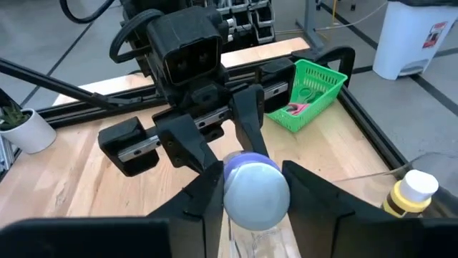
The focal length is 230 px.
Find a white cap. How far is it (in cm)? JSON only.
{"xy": [418, 185], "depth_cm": 22.7}
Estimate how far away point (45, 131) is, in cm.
52.2
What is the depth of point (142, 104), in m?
0.556
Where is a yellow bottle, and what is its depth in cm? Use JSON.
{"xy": [408, 201], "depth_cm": 24.1}
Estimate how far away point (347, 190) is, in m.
0.342
